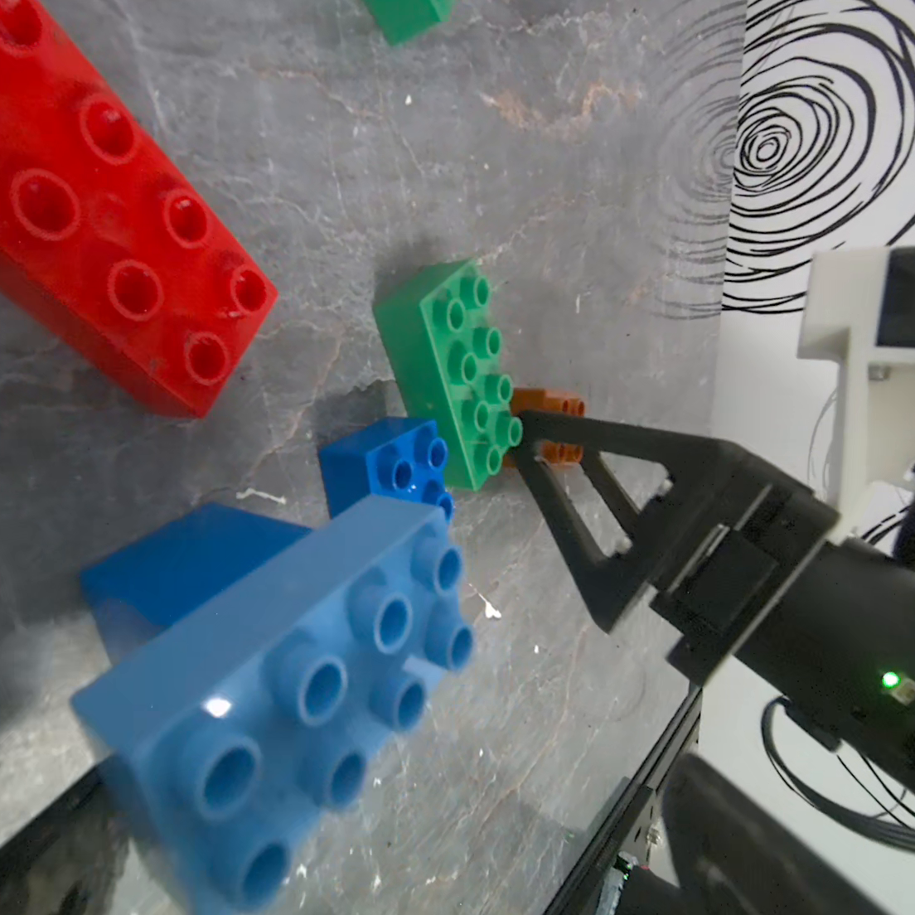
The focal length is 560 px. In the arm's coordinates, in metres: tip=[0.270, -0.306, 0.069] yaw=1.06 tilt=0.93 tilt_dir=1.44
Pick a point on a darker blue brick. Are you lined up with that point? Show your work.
Darker blue brick: at (181, 564)
Spot straight below the gripper: (193, 663)
Gap right in the picture ~ -0.012 m
Gap up in the picture ~ 0.030 m
Picture right, in the arm's axes = (cos(yaw), sin(yaw)) = (cos(1.06), sin(1.06)) = (0.489, 0.872)
Picture up, in the arm's axes = (-sin(yaw), cos(yaw)) = (-0.872, 0.489)
Move = gap right * picture right + gap up * picture up = -0.012 * (0.489, 0.872) + 0.030 * (-0.872, 0.489) = (-0.032, 0.004) m
Target = tip + move = (0.270, -0.306) + (-0.032, 0.004) = (0.238, -0.302) m
Distance to move = sqrt((-0.032)**2 + 0.004**2) = 0.032 m
Lined up (within 0.02 m)? 0.032 >= 0.02, so no
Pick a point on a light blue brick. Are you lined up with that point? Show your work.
Light blue brick: at (291, 695)
Spot straight below the gripper: (193, 663)
Gap right in the picture ~ -0.020 m (measured parallel to the ground, though from here the point appears right of the landing spot)
Gap up in the picture ~ 0.023 m (measured parallel to the ground, though from here the point appears below the landing spot)
Picture right, in the arm's axes = (cos(yaw), sin(yaw)) = (cos(1.06), sin(1.06)) = (0.489, 0.872)
Picture up, in the arm's axes = (-sin(yaw), cos(yaw)) = (-0.872, 0.489)
Move = gap right * picture right + gap up * picture up = -0.020 * (0.489, 0.872) + 0.023 * (-0.872, 0.489) = (-0.030, -0.006) m
Target = tip + move = (0.270, -0.306) + (-0.030, -0.006) = (0.240, -0.312) m
Distance to move = sqrt((-0.030)**2 + (-0.006)**2) = 0.031 m
Lined up (within 0.02 m)? 0.031 >= 0.02, so no
